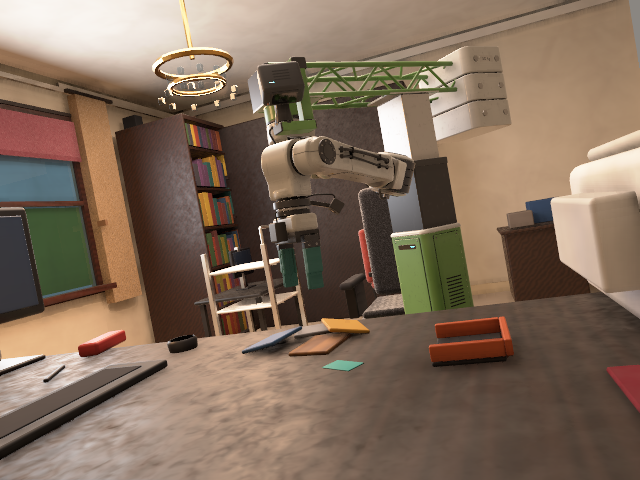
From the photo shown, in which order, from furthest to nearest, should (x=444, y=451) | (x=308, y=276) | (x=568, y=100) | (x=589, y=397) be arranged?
(x=568, y=100), (x=308, y=276), (x=589, y=397), (x=444, y=451)

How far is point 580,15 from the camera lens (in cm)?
465.2

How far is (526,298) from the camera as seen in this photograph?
4.25 metres

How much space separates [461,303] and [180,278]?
144.57 inches

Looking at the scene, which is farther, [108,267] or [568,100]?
[568,100]

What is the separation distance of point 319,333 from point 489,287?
4.36m

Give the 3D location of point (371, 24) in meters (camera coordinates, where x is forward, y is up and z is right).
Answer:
(4.381, 1.936, 0.463)

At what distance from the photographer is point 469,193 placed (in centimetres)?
508.1

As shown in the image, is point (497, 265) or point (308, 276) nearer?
point (308, 276)

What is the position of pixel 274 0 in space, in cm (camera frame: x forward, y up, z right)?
(359.8, 176.7, -33.6)

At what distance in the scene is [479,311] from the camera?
1.08 meters

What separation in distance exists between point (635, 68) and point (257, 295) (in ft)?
13.34

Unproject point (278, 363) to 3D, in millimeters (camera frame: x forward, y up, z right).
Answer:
(951, -241, -81)

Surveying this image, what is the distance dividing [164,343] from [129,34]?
3.16m

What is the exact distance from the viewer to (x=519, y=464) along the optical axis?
45.2 centimetres

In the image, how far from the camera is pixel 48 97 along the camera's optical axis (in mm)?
4213

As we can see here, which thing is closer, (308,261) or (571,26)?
(308,261)

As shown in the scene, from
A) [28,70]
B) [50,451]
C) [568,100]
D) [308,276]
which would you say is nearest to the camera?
[50,451]

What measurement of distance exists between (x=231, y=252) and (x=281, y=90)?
309.0cm

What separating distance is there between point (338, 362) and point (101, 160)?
4.31 metres

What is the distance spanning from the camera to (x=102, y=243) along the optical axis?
439.2 cm

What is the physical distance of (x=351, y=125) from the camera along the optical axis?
16.082ft

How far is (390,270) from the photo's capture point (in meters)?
2.92
